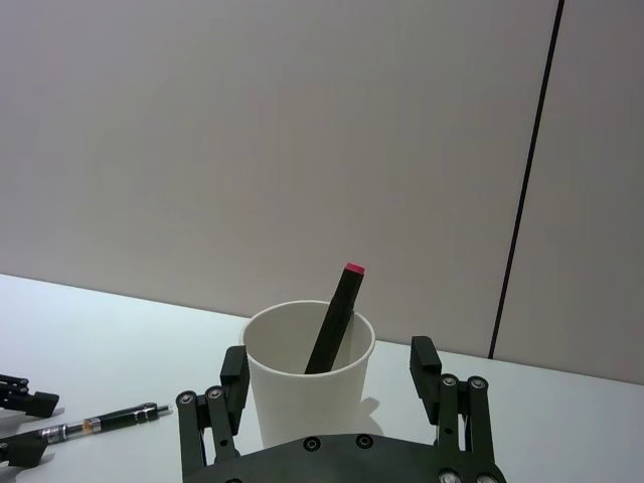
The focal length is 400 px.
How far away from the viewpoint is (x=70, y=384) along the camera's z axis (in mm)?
378

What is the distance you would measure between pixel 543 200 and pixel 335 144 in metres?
0.195

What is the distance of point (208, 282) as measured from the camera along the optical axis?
1.590 ft

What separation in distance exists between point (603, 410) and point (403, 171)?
0.278m

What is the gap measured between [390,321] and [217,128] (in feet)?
0.908

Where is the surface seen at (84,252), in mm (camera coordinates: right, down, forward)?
(-315, 13, 525)

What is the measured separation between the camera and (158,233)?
1.580 ft

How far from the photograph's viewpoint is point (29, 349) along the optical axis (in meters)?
0.420

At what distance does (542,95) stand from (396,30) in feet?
0.434

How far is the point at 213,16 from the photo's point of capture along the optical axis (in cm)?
37.6

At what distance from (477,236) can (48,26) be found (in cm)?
50.1

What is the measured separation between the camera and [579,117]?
319 millimetres

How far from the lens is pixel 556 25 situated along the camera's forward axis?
0.303 metres

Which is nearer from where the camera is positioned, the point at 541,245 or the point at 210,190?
the point at 541,245

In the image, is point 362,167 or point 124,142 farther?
point 124,142

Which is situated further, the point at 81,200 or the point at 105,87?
the point at 81,200

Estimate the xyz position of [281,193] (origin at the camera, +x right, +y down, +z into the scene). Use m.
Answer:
(-0.041, -0.051, 0.418)

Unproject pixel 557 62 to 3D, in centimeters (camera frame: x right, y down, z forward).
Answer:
(18.9, -14.2, 31.1)

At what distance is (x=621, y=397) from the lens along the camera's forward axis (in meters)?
0.362

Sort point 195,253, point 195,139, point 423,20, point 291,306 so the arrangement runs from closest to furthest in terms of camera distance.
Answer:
point 291,306 < point 423,20 < point 195,139 < point 195,253

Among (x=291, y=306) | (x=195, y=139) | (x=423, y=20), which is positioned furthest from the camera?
(x=195, y=139)

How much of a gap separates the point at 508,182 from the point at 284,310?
228 mm

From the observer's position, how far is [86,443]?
318 millimetres
